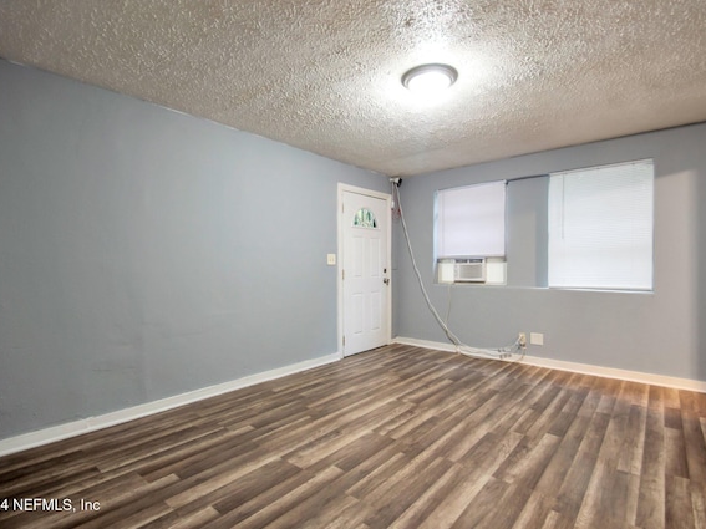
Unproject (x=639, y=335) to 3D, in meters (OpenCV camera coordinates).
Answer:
(2.94, 0.73, 3.41)

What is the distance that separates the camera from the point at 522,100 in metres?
2.73

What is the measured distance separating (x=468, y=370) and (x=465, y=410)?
45.0 inches

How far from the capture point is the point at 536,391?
3.20 metres

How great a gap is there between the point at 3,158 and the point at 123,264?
95 centimetres

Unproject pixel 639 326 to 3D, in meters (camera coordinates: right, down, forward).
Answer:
(2.94, 0.64, 3.41)

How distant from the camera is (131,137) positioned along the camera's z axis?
2772 millimetres

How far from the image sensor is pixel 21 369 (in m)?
2.30

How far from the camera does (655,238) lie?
3339mm

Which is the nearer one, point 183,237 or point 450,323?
point 183,237

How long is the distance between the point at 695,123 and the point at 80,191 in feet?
17.7

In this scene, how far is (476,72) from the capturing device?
235 centimetres

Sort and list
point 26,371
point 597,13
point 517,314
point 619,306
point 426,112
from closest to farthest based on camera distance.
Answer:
point 597,13
point 26,371
point 426,112
point 619,306
point 517,314

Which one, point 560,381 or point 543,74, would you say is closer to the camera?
point 543,74

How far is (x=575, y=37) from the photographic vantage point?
1.97m

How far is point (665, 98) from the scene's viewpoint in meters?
2.67

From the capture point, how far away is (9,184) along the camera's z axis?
89.7 inches

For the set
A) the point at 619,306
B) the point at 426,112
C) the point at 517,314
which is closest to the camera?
the point at 426,112

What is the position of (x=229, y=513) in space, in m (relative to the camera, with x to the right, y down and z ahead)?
(-0.60, 1.21, 1.66)

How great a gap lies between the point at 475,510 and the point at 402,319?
369 cm

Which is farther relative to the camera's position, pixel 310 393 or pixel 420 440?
pixel 310 393

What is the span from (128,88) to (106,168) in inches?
24.8

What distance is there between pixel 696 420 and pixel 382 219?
12.6 ft
